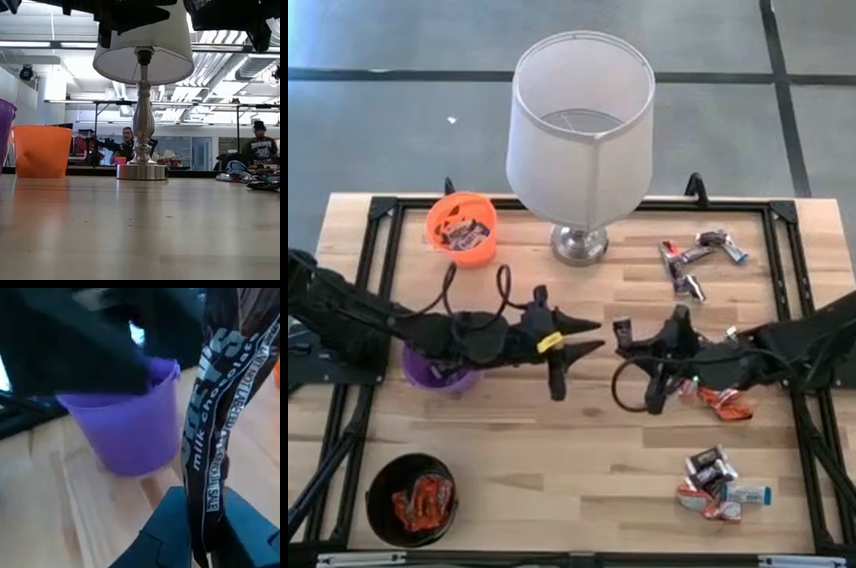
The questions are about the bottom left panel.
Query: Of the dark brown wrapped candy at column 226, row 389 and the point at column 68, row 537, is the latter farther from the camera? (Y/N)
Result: Y
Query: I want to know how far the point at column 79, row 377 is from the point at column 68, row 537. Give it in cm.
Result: From the point at column 79, row 377 to the point at column 68, row 537 it is 30.1cm.
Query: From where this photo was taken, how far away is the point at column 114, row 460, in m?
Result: Measured from the camera, the point at column 114, row 460 is 0.444m away.
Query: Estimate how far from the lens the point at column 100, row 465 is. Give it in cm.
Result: From where the picture was taken, the point at column 100, row 465 is about 49.1cm away.
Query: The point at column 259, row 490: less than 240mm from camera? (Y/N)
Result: N
